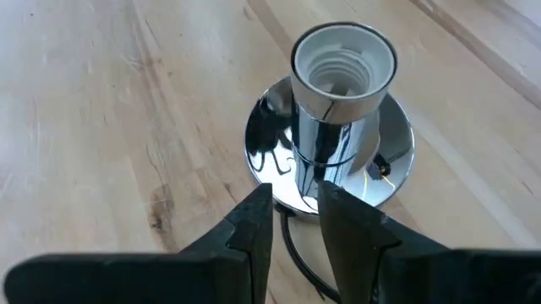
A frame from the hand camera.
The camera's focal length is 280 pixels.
### What do the fingertips have to move, sideways, up/down and forward/back, to reach the chrome socket located at column 342, row 67?
A) left 2.0 centimeters, down 4.9 centimeters, forward 2.5 centimeters
B) right 2.0 centimeters, up 4.9 centimeters, forward 2.5 centimeters
C) right 2.0 centimeters, down 4.9 centimeters, forward 2.5 centimeters
D) left 2.0 centimeters, up 4.9 centimeters, forward 2.5 centimeters
B

